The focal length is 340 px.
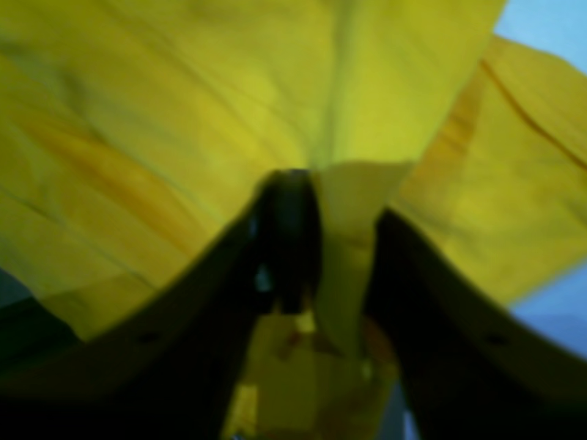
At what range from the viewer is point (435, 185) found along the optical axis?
12.5 centimetres

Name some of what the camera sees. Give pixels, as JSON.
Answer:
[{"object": "T-shirt", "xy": [143, 123]}]

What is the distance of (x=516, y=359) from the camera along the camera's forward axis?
0.160 feet

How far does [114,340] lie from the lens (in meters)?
0.059

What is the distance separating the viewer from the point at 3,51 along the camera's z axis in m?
0.167

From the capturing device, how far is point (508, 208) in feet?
0.389

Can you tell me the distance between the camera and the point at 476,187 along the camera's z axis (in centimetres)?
12.2

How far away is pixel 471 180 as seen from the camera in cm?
12.3

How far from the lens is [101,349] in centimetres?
5.6
